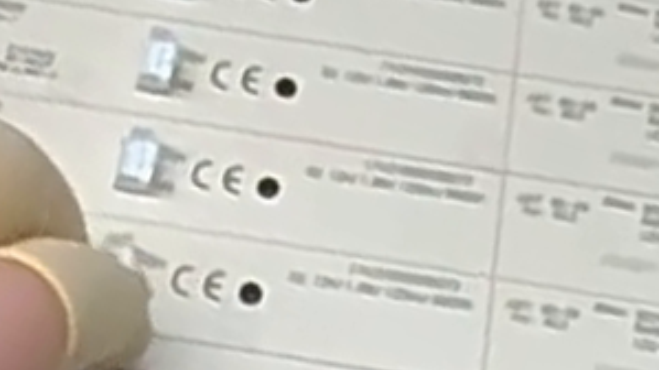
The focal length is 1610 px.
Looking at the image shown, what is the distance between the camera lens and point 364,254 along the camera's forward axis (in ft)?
0.93

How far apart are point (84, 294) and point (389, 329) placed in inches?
2.62

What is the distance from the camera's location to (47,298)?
21.4 cm

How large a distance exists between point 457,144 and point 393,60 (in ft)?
0.07

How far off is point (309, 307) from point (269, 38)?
0.05m

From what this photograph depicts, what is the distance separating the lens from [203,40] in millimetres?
294

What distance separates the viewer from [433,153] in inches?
11.46

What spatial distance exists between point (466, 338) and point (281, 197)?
41 millimetres

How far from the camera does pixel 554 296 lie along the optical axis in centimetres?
28.2

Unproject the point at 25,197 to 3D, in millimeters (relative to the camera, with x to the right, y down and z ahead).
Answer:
(-43, 2, 227)

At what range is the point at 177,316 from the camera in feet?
0.90

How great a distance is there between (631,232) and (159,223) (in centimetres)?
8.3

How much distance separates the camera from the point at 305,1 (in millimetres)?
300

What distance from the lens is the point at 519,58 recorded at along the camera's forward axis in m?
0.30

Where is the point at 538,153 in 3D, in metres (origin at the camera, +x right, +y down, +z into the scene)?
(0.038, -0.006, 0.292)

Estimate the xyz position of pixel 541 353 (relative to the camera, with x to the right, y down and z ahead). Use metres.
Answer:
(0.036, 0.029, 0.278)

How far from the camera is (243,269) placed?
0.916 feet
